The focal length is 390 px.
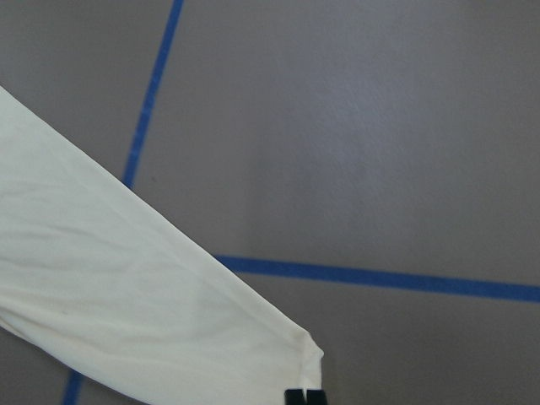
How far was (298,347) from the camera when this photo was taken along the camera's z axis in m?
0.24

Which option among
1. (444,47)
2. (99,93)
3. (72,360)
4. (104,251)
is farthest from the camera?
(99,93)

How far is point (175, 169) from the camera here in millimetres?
295

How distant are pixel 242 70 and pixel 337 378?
0.24m

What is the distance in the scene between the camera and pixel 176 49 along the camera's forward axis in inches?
13.35

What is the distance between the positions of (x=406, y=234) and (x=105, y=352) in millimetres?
209

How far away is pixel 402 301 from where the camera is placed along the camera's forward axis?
24.1 cm

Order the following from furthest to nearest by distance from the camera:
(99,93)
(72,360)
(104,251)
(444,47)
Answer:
1. (99,93)
2. (444,47)
3. (104,251)
4. (72,360)

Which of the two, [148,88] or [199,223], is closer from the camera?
[199,223]

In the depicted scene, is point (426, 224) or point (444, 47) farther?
point (444, 47)

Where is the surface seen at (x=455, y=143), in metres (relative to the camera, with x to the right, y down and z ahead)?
(0.130, -0.041, 0.276)

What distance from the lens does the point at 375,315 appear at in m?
0.24

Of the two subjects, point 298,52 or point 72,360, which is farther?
point 298,52

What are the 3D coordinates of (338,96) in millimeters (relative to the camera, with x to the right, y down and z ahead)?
(52, -81, 301)

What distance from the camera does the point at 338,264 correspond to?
10.00 inches

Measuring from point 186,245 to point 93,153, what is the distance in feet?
0.37

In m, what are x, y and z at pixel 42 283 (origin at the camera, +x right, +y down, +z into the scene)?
(-0.161, 0.058, 0.274)

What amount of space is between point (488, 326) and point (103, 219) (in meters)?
0.27

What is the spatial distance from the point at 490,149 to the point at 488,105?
3.7cm

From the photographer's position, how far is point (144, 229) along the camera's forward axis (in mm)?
280

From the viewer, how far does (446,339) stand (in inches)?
9.08

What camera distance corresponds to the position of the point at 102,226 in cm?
28.5

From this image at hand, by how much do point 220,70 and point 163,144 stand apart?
3.14 inches
